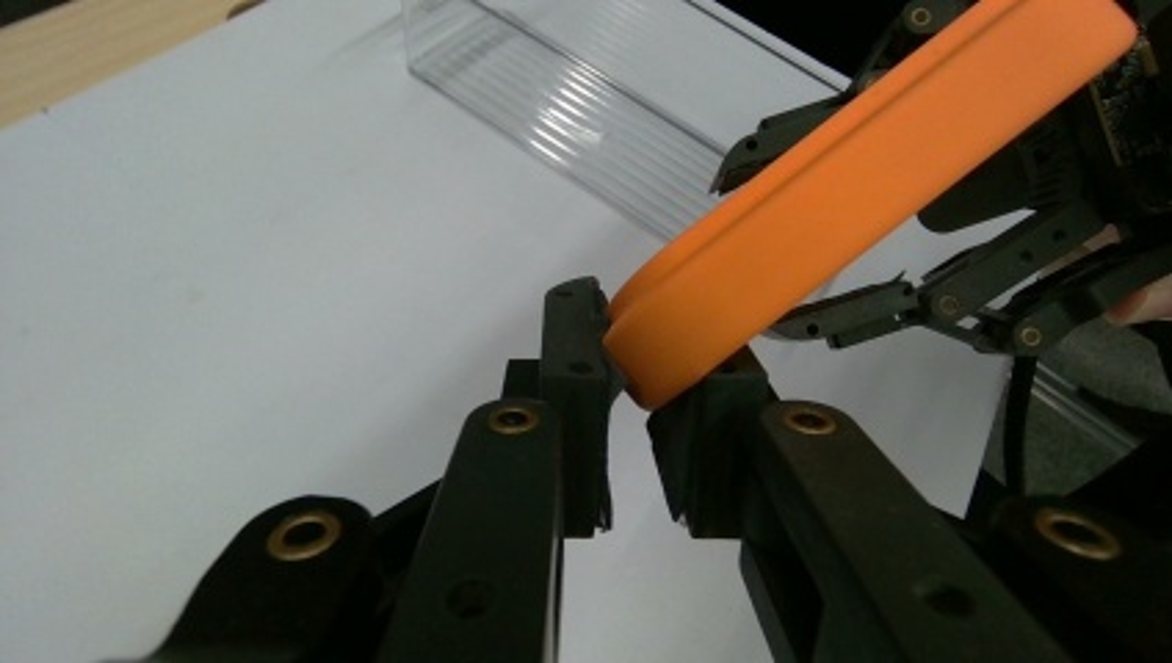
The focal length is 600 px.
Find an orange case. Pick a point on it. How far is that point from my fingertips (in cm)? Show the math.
Where the fingertips would meet: at (640, 365), depth ≈ 11.2 cm
Orange case: at (1024, 48), depth ≈ 7.6 cm
Forward = object depth − fingertip depth = 7.6 − 11.2 = -3.6 cm
Right of the fingertips ≈ 4.6 cm
Down from the fingertips ≈ -4.3 cm
Total distance = √(forward² + right² + down²) = √((-3.6)² + 4.6² + (-4.3)²) = 7.3 cm
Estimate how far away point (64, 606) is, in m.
0.209
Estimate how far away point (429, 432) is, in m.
0.264
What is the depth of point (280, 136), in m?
0.329
